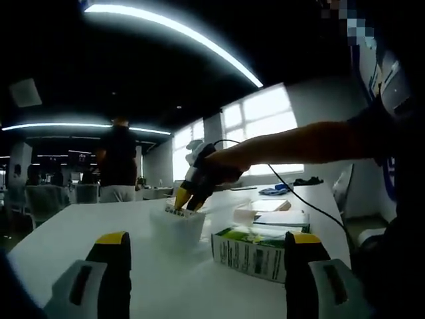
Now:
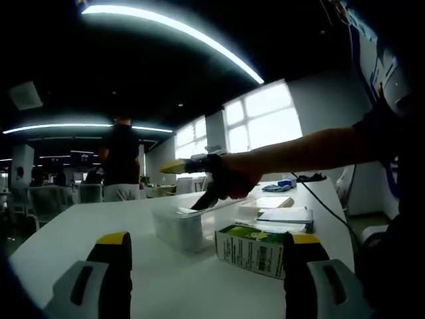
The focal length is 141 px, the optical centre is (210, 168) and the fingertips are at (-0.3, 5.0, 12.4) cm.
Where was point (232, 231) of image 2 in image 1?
[228, 234]
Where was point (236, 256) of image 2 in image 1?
[233, 259]
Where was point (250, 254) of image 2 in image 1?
[246, 257]
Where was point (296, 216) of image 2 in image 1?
[293, 220]
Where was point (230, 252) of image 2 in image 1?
[227, 255]
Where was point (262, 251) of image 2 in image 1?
[258, 254]
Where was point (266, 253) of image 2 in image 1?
[263, 256]
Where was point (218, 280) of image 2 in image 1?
[214, 283]
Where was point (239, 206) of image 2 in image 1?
[235, 209]
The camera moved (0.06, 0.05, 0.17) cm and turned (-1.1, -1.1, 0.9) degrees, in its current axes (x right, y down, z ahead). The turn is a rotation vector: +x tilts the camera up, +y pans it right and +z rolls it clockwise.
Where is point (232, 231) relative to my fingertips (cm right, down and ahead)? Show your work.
Match in image 1: (228, 234)
Lens distortion: small
Corrected for the turn = (228, 234) rotated by (1.1, 1.1, -0.9) degrees = (232, 231)
Shift in x = 232 − 232 = 0 px, too small to triangulate
Depth by eye ≈ 18.3 cm
Right of the camera ≈ 3.2 cm
Down from the camera ≈ 8.9 cm
Offset = (right, down, depth) − fingertips = (3.2, 8.9, 18.3) − (-0.3, 5.0, 12.4) = (3.5, 3.9, 5.9) cm
Between the fingers? no
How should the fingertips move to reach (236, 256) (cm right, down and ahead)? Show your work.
Match in image 1: (233, 259)
Lens distortion: too large to triangulate
Depth by eye ≈ 16.3 cm
Right of the camera ≈ 3.6 cm
Down from the camera ≈ 12.1 cm
Offset = (right, down, depth) − fingertips = (3.6, 12.1, 16.3) − (-0.3, 5.0, 12.4) = (3.9, 7.1, 3.9) cm
Between the fingers? no
